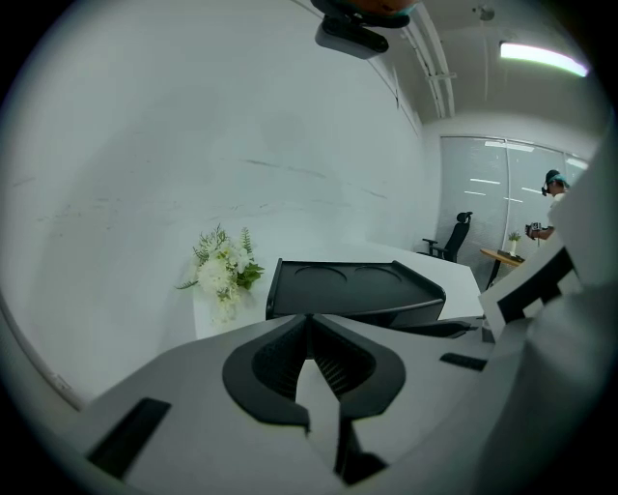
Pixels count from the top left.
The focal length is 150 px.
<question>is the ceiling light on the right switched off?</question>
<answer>no, it's on</answer>
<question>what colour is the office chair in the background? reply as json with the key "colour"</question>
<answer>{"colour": "black"}</answer>
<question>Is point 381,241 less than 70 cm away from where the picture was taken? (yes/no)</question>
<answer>No.</answer>
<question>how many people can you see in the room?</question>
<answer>just one</answer>
